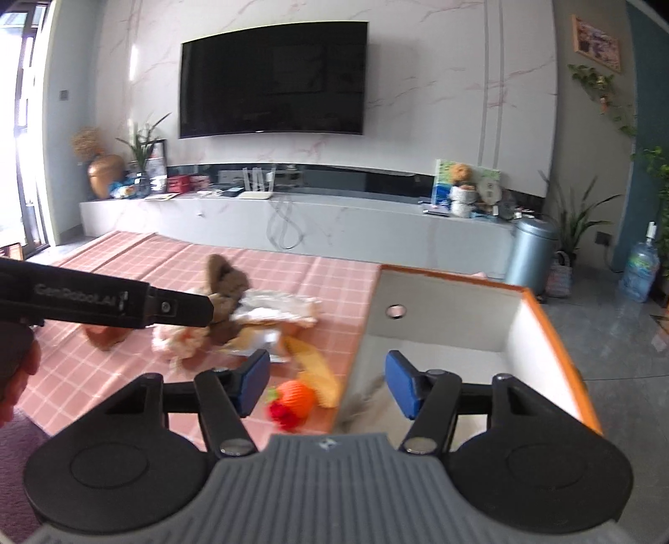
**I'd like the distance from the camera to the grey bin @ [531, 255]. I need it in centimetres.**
Approx. 131.1cm.

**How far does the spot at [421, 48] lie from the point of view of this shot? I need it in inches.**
Approx. 53.8in.

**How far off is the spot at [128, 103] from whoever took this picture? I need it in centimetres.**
Approx. 177.3cm.

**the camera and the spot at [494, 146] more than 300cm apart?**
Nope.

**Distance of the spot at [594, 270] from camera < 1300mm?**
Nope.

